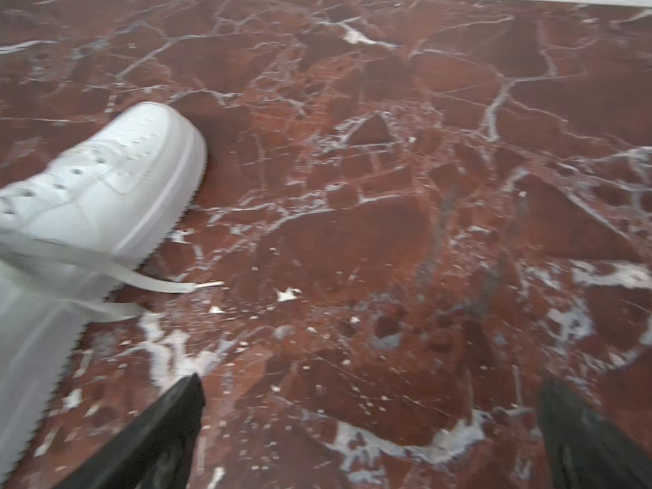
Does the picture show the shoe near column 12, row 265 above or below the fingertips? above
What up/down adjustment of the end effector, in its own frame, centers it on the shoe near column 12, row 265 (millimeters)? down: 20
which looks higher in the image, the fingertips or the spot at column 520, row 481 the fingertips
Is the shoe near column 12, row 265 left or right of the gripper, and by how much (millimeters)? left: 183
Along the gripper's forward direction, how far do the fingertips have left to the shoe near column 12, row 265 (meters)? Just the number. 0.084
